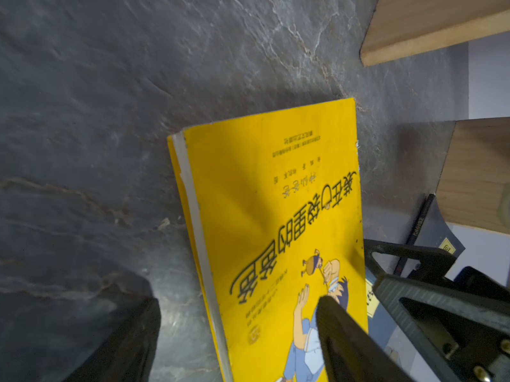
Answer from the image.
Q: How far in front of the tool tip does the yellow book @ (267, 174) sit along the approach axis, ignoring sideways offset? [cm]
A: roughly 3.6 centimeters
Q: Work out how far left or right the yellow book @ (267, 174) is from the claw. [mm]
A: right: 18 millimeters
